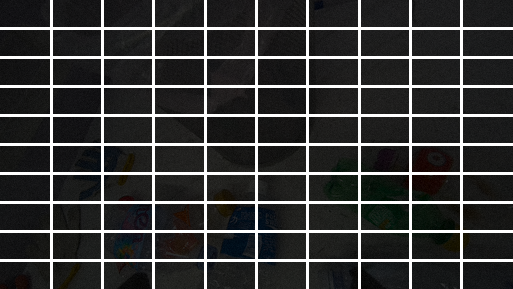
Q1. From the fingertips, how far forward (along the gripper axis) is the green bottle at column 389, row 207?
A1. Around 14.9 centimeters to go.

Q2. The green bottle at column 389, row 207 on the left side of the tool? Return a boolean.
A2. false

